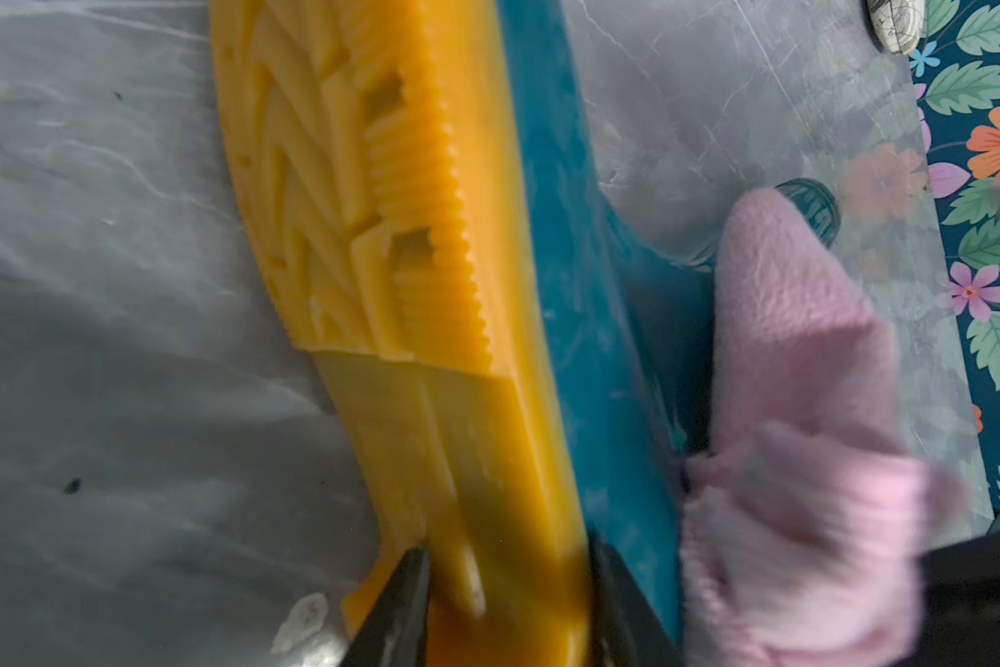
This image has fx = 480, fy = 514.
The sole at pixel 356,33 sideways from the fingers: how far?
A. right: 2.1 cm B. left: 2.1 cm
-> B
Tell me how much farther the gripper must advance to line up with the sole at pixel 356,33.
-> 0.7 cm
